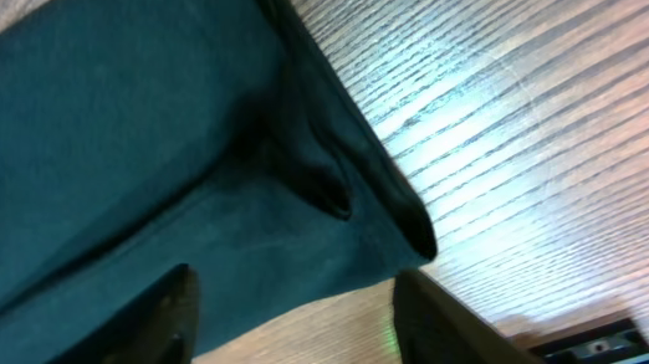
For the black garment at [144, 141], what's the left/right correction for the gripper? In m, please. Answer in JSON. Positive means right.
=> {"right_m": -0.059}
how far till the fingertips are even with the black garment at [144, 141]
In m, please. Answer in JSON.
=> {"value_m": 0.071}
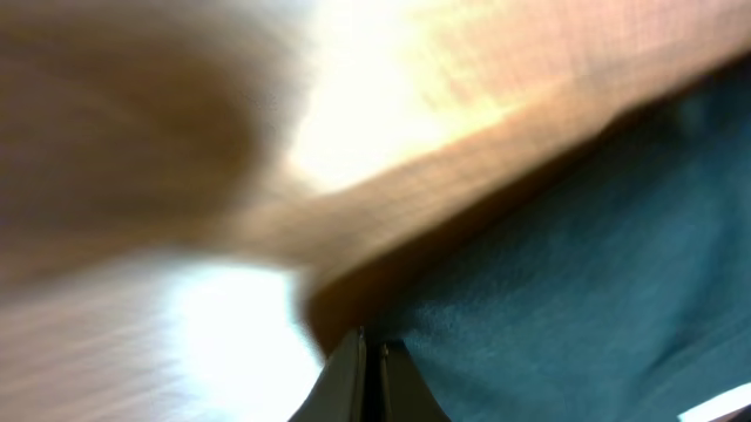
For the garment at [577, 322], what's the left/right correction for the gripper? In m, please. Answer in JSON. Count right as positive.
=> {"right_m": 0.085}
how far till the fingertips are even with the garment
In m, please. Answer in JSON.
=> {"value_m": 0.052}
